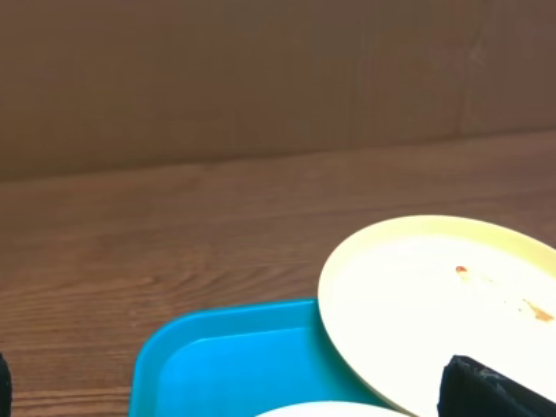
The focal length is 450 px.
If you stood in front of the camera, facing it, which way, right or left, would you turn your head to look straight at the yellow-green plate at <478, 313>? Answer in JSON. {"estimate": "left"}
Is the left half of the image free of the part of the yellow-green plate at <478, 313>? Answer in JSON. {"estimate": "yes"}
